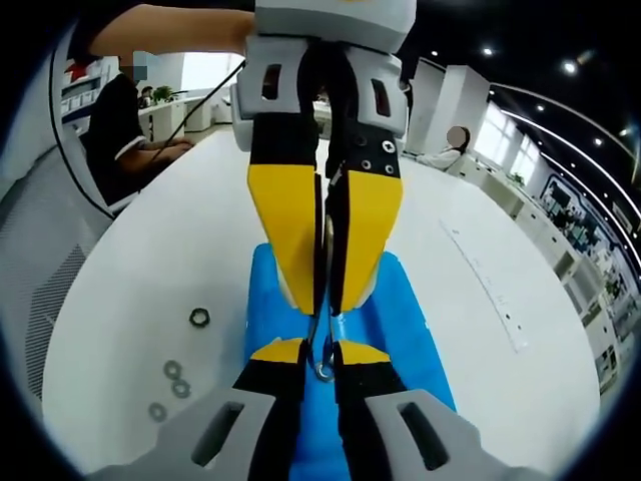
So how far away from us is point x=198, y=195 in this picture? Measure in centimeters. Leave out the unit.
28.6

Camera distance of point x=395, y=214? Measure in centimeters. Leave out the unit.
7.0

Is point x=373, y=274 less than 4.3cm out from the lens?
No

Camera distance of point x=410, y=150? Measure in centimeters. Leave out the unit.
379.4

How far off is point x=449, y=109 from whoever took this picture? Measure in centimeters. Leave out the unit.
273.1

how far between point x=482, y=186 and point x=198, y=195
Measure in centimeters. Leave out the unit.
307.1

